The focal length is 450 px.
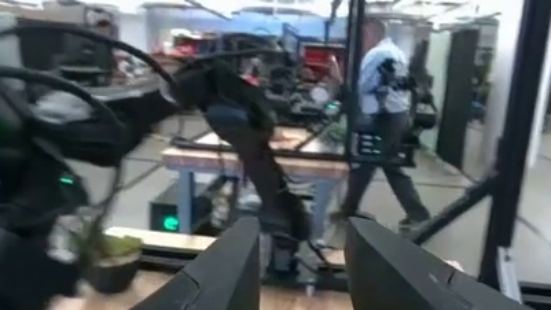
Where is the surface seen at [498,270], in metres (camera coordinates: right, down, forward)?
(0.376, 0.196, 0.751)

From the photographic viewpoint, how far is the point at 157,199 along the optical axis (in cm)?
233.0

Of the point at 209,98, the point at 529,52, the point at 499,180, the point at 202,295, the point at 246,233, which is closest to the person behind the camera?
the point at 202,295

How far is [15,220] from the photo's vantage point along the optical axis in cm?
28.2

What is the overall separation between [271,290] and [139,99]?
0.52 m

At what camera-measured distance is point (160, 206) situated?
2245mm

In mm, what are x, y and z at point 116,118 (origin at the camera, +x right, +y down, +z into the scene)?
(-119, -27, 331)

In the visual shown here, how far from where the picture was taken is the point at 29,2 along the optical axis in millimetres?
5037

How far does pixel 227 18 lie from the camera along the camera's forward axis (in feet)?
15.90

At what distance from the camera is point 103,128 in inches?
12.64

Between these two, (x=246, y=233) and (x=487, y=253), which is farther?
(x=487, y=253)

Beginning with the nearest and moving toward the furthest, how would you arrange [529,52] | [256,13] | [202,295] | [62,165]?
[202,295] < [62,165] < [529,52] < [256,13]

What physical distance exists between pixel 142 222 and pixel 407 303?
3.38 meters

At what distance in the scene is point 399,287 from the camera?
0.245ft

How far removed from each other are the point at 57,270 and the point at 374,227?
252 millimetres

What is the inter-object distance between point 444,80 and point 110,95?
4822 millimetres

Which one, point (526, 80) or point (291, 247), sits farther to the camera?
point (291, 247)

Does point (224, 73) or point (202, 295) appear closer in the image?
point (202, 295)

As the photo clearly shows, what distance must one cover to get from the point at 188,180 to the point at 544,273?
7.872 ft

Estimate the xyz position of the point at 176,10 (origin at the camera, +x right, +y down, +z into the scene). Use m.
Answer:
(-1.085, -1.584, 4.859)

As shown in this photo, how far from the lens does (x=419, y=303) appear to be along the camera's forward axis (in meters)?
0.07

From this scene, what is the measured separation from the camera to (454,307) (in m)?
0.06

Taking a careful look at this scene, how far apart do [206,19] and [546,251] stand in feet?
12.61
